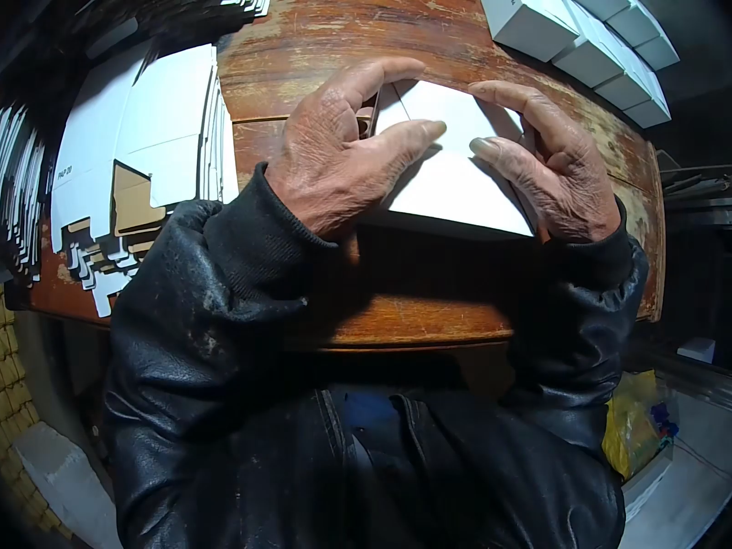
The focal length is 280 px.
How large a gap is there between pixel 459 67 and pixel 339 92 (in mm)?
217

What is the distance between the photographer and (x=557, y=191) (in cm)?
13.6

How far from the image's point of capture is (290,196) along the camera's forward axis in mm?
121

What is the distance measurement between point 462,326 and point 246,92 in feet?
1.004

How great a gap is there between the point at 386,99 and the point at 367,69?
0.033 m

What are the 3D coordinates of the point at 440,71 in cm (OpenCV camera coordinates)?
(7.7, -21.4, 23.3)

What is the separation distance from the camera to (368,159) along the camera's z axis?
0.416 ft

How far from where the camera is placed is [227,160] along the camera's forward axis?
0.686 feet

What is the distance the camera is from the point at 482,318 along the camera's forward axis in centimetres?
25.3

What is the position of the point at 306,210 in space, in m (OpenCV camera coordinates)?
(-0.027, -0.029, 0.124)

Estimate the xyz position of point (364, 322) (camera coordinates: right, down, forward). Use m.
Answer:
(-0.001, 0.041, 0.238)

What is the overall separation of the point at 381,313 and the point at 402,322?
0.80 inches

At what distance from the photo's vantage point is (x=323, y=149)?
11.9 centimetres

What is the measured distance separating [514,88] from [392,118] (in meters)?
0.081

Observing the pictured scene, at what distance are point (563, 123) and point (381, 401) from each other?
1.086 ft

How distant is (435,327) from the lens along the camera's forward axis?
0.246 meters

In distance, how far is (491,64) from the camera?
0.793 feet

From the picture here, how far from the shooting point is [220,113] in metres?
0.199
